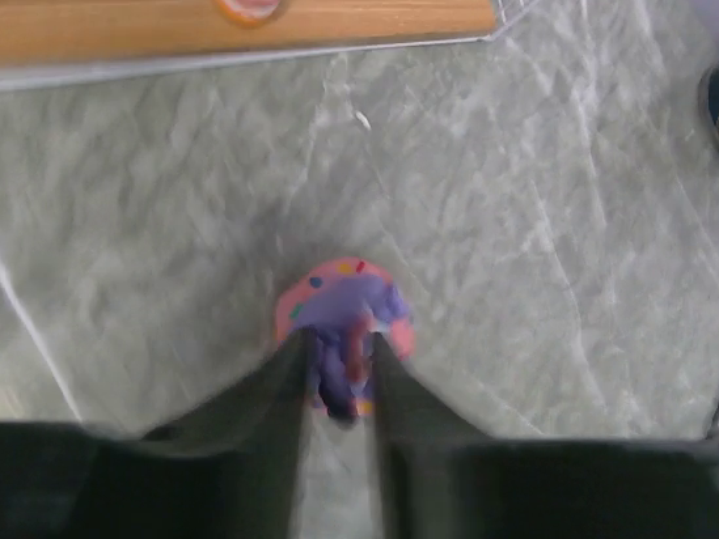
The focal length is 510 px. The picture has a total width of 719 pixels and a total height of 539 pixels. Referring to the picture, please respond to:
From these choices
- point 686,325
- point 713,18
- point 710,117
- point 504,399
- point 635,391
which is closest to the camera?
point 504,399

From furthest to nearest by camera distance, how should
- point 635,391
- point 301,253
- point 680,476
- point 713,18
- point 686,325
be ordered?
point 713,18 > point 686,325 > point 635,391 > point 301,253 > point 680,476

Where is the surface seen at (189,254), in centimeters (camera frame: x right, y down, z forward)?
(-6.5, -0.6, 19.6)

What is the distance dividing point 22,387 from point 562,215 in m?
0.259

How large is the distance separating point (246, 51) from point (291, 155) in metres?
0.045

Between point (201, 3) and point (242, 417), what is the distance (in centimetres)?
17.1

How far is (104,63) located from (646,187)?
0.298 meters

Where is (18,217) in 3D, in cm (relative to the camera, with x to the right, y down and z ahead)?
(-11.7, -1.8, 17.4)

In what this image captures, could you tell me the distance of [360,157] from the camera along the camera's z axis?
232 mm

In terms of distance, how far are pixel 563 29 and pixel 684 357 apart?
0.210m

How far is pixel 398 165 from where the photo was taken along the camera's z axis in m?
0.240

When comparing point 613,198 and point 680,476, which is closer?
point 680,476

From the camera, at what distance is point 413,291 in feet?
0.772

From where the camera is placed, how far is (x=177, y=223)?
196mm

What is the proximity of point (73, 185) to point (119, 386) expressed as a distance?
2.91 inches

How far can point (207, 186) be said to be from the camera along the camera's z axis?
0.663 feet

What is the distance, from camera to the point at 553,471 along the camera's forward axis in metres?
0.034

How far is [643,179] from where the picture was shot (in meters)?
0.313

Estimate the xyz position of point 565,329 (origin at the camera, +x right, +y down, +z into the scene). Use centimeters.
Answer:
(10.9, 3.2, 27.1)

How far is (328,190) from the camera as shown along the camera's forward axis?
22.4 cm

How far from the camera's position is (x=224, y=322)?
0.198 metres

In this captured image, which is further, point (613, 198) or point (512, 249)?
point (613, 198)

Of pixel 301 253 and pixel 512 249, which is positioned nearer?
pixel 301 253
